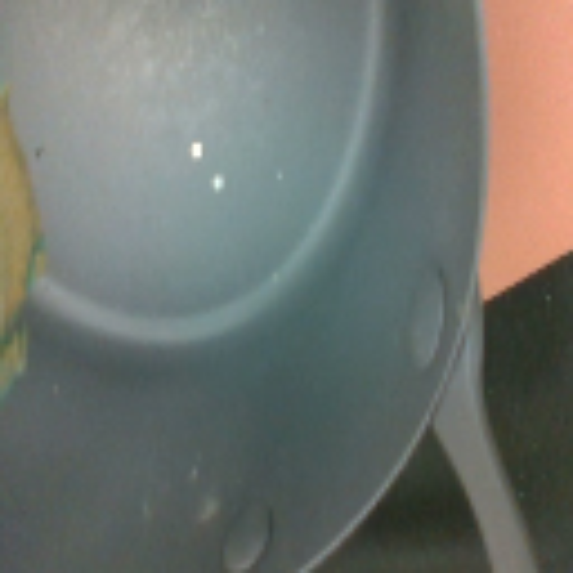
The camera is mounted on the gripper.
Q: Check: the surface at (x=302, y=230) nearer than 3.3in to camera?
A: No.
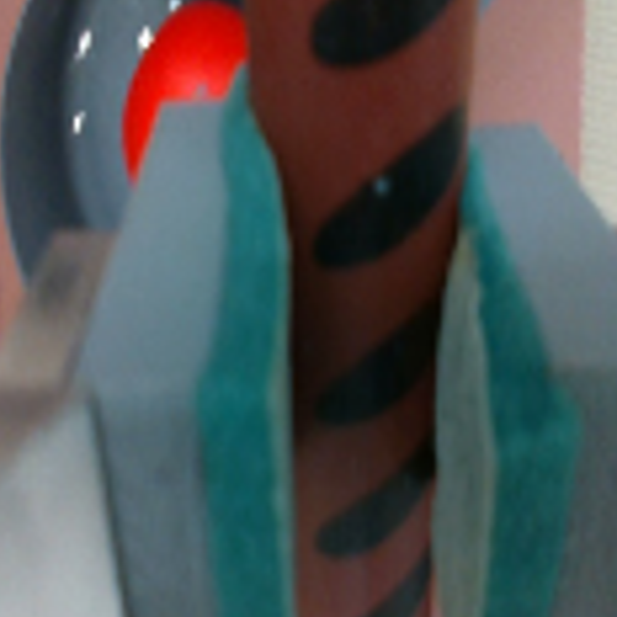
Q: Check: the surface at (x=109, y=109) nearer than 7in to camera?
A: No.
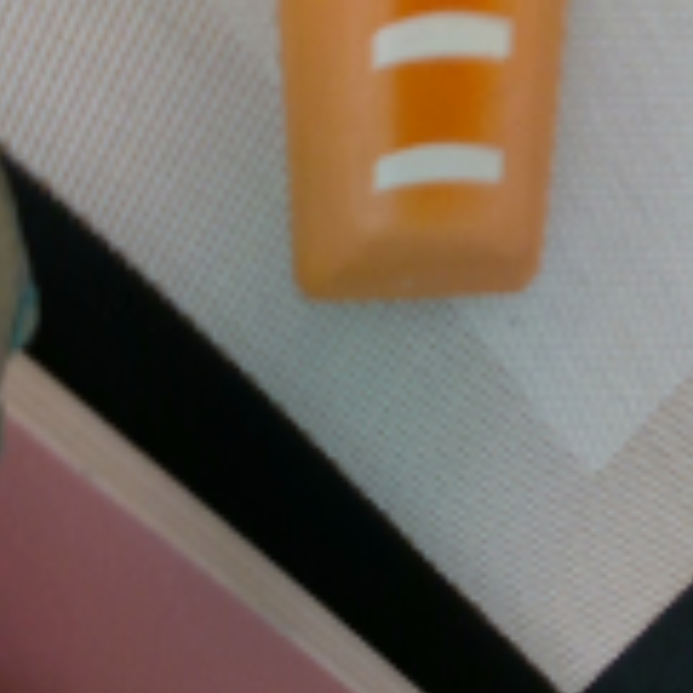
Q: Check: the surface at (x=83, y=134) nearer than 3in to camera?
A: No.
